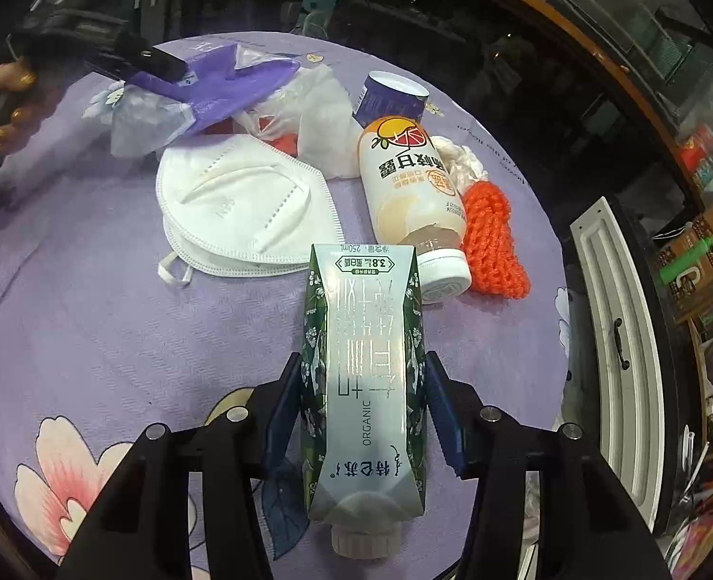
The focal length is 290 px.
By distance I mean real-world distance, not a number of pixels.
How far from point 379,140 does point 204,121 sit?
0.401 ft

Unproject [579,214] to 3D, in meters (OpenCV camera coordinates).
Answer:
(0.922, -0.308, 0.912)

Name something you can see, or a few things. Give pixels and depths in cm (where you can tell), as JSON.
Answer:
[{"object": "purple flowered tablecloth", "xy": [103, 334]}, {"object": "white face mask", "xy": [245, 201], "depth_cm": 15.7}, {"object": "white cabinet door", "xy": [613, 338]}, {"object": "orange-label drink bottle", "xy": [410, 188], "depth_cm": 16.6}, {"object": "purple paper cup", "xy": [393, 98], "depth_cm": 22.6}]

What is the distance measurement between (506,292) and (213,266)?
199mm

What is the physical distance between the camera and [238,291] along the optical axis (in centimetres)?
16.2

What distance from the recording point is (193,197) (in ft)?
0.461

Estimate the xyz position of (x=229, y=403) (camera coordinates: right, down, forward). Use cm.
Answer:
(-6.7, 5.9, 13.3)

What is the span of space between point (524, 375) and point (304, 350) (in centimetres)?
17.5

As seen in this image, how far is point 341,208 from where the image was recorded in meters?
0.213

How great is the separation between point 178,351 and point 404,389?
0.397ft

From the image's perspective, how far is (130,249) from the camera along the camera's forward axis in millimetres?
150

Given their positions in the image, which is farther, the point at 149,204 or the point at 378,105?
the point at 378,105

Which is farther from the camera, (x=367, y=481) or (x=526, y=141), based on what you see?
(x=526, y=141)

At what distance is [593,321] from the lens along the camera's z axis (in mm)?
484

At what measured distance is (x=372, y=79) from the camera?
229mm

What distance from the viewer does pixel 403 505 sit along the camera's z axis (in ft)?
0.274

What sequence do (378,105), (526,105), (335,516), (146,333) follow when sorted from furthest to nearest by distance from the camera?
(526,105) → (378,105) → (146,333) → (335,516)

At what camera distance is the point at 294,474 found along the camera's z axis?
0.126 metres
